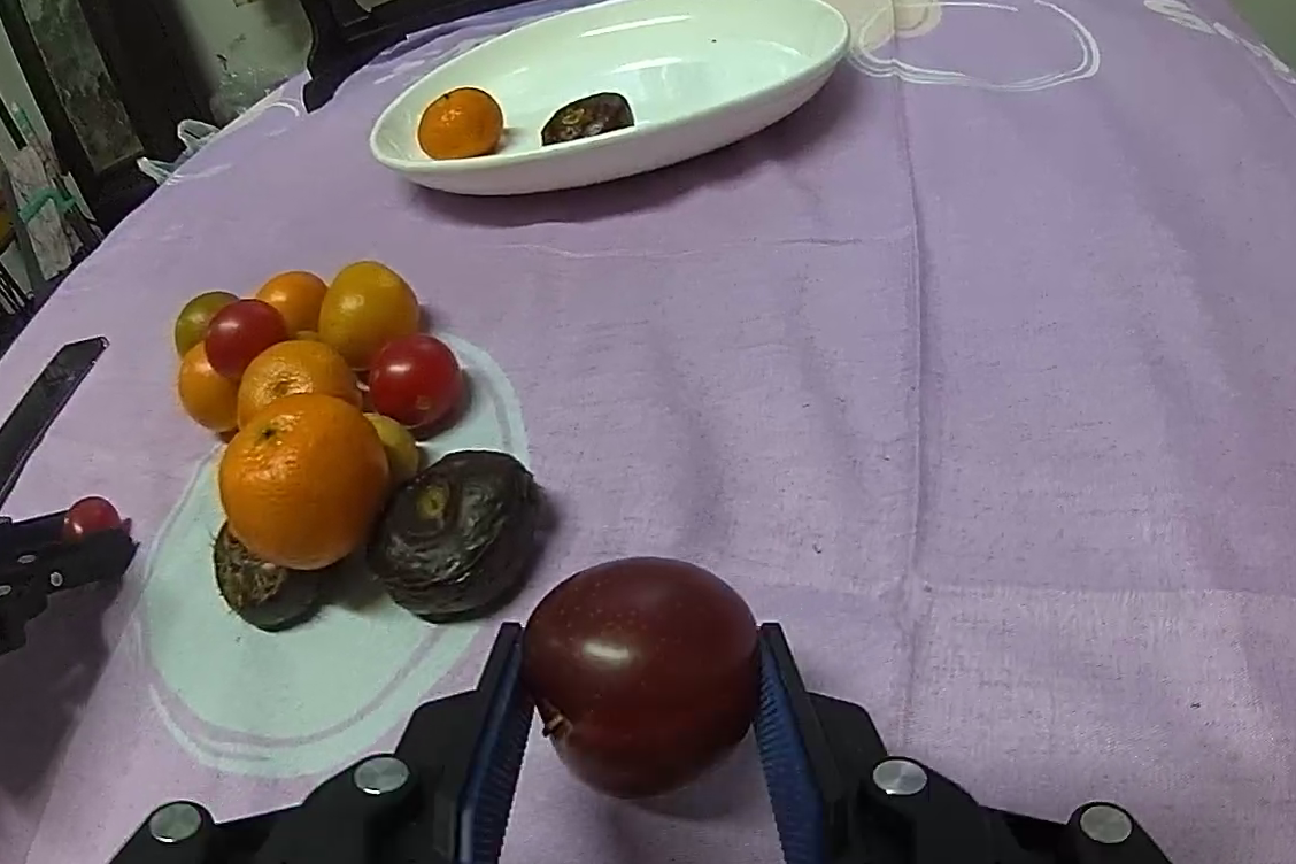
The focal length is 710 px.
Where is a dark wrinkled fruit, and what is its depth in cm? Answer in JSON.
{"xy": [456, 539], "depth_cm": 16.0}
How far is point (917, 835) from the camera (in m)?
0.06
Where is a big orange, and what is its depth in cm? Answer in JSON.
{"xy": [297, 368], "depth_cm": 20.6}
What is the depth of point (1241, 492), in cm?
12.8
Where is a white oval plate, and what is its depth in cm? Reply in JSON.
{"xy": [711, 67], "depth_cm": 34.9}
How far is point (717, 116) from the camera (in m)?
0.24
